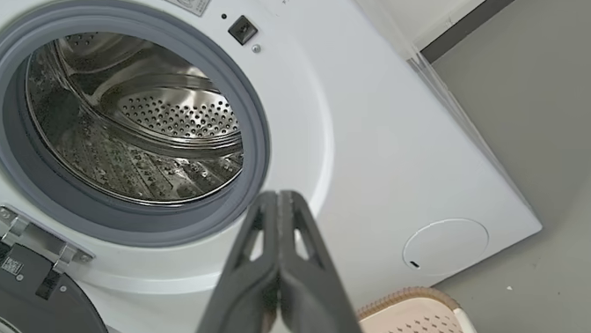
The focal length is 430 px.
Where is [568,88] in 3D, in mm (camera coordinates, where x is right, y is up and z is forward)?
(447, 128, 734)

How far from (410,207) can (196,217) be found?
0.937 ft

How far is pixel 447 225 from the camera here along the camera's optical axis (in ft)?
1.867

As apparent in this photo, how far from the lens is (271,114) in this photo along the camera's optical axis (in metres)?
0.488

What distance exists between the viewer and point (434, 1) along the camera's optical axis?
0.971 metres

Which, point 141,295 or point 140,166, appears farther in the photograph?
point 140,166

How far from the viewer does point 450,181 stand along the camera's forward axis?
1.731 ft

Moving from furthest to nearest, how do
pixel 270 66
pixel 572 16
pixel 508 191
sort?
pixel 572 16 → pixel 508 191 → pixel 270 66

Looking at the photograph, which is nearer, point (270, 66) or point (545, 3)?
point (270, 66)

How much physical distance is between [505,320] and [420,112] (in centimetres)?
31.4

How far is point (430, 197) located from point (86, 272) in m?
0.502

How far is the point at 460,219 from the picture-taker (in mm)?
566

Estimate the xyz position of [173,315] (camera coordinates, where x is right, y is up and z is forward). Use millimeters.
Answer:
(-195, -237, 673)

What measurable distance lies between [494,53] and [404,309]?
0.624 metres

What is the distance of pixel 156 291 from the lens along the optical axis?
25.32 inches

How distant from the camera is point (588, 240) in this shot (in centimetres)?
56.4

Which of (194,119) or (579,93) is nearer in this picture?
(579,93)

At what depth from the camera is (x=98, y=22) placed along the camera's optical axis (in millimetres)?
417

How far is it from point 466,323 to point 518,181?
34.7cm

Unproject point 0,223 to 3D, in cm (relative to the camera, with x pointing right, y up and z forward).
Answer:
(-40.8, -7.8, 57.0)

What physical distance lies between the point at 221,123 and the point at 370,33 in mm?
523

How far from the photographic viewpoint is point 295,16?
0.404m

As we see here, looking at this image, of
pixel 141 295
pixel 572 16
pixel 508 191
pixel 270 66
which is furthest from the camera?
pixel 572 16
